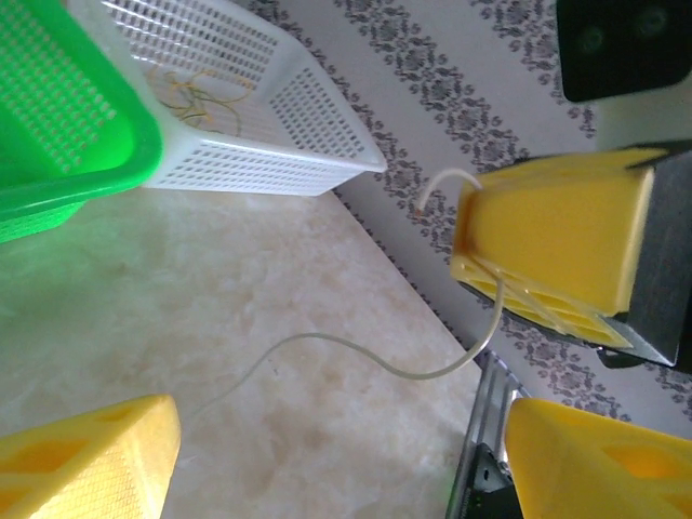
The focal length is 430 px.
- What is the lateral distance, with direction, from the gripper tips to the green plastic basket at (80, 140)? (Unit: inches)
- 7.7in left or so.
- Depth reading at the green plastic basket at (80, 140)? (Unit: inches)
- I'd say 12.4in.
- Gripper-frame vertical error to the green plastic basket at (80, 140)? (Unit: inches)
- I'd say 0.6in up.
